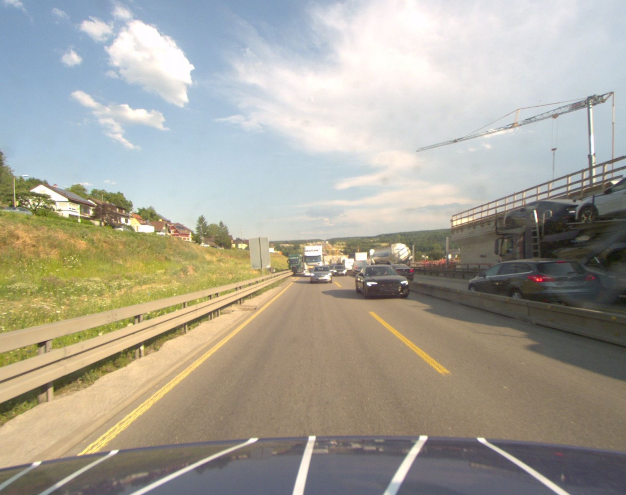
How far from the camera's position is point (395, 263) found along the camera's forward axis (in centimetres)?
3865

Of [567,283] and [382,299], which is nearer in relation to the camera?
[567,283]

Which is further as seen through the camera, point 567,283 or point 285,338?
point 567,283

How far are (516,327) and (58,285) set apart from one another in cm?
1958

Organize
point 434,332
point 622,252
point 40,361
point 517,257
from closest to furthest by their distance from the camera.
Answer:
point 40,361 < point 434,332 < point 622,252 < point 517,257

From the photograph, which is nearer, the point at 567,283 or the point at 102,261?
the point at 567,283

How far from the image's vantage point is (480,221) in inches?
1229

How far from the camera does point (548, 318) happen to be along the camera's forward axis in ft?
22.6

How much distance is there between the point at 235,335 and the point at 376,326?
361cm

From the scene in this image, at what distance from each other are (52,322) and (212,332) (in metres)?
4.05

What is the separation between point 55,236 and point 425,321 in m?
33.4

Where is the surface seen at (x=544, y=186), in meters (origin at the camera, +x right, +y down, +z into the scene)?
(15.56, -4.03, 22.45)

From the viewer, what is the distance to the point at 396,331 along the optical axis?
7.89 metres

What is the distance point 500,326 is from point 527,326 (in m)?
0.60

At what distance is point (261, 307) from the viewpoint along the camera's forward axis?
42.6 feet

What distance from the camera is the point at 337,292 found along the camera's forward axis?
18443mm

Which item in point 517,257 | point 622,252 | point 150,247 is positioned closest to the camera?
point 622,252

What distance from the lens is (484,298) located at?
965 centimetres

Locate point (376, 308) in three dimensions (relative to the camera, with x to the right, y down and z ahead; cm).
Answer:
(230, 225, 1187)

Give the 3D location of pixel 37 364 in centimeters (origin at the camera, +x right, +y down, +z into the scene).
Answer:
(-304, 129, 353)

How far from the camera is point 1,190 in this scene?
62.8 metres

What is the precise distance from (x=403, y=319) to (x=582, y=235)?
22.0ft

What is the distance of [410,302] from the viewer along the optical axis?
13234 millimetres
